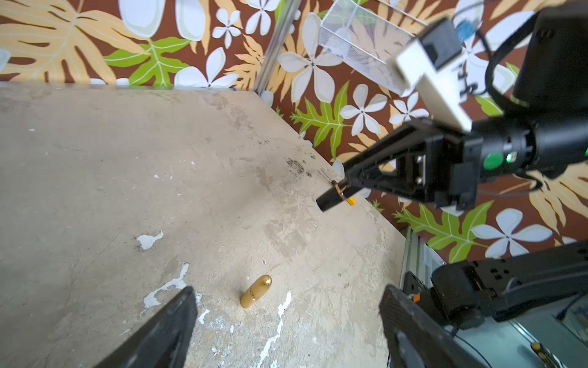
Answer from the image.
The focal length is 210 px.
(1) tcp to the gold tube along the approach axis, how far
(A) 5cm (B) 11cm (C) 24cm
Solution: B
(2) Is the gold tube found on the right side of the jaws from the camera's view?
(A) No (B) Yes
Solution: A
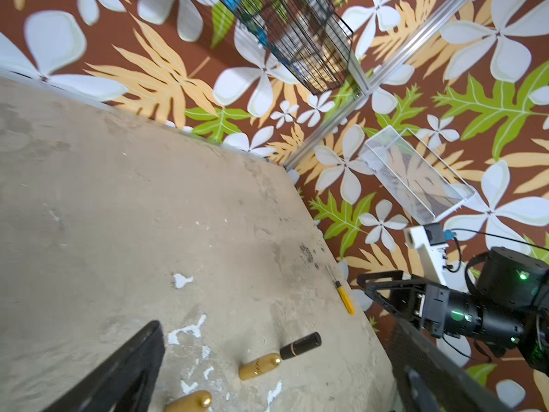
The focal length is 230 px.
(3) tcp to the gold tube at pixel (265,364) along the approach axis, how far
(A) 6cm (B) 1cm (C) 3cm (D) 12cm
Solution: D
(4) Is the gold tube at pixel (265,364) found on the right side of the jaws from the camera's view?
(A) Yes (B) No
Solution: B
